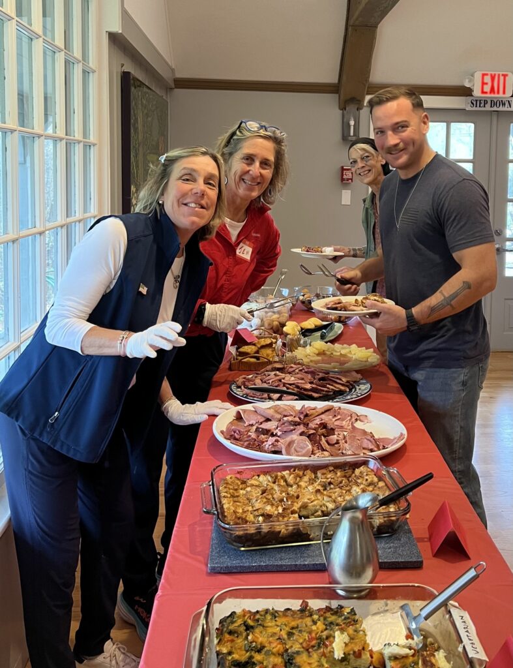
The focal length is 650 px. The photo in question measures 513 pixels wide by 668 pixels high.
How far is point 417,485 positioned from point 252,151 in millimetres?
1521

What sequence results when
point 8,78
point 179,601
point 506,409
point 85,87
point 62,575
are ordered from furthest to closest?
point 506,409 > point 85,87 > point 8,78 > point 62,575 > point 179,601

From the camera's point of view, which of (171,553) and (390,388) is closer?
(171,553)

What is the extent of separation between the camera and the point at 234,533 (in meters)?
1.05

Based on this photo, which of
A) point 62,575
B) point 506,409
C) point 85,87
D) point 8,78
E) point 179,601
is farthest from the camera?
point 506,409

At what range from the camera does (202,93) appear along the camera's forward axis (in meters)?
5.52

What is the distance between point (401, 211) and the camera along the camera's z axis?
211cm

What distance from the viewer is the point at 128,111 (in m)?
3.52

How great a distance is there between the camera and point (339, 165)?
566 cm

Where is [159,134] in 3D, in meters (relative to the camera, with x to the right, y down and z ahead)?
(-0.70, -1.43, 4.68)

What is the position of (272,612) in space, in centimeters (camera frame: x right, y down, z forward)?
(2, 36, 83)

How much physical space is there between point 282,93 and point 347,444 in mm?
4683

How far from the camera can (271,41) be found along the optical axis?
5160 millimetres

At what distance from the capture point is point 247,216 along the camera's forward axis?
2.46m

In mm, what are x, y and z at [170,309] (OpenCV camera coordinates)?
(-238, -67, 1803)

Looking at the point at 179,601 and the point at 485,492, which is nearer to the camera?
the point at 179,601

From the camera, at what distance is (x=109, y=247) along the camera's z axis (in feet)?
4.89

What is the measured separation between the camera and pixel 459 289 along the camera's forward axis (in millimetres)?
1912

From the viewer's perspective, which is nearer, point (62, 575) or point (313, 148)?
point (62, 575)

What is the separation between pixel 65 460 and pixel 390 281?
1.22 metres

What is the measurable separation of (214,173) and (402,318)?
72 centimetres

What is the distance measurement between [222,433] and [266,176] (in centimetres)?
110

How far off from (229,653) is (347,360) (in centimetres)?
151
